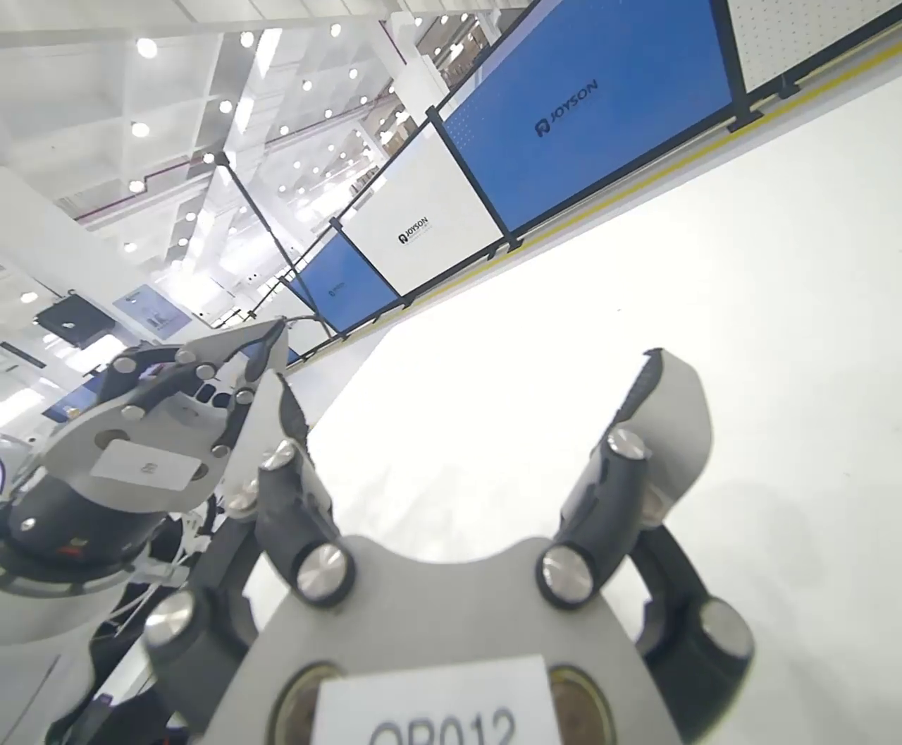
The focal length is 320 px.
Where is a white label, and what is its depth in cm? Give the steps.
Pixel: (499, 702)
Opposite edges: (318, 700), (551, 700)
Apparent size = 551 - 318 = 233 px
True size ~ 3.2 cm
Depth = focal length * true size / apparent size = 320 * 3.2 / 233 = 4.4 cm
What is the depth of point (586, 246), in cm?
43.8
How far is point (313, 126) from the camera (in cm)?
588.6
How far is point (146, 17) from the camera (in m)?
3.217
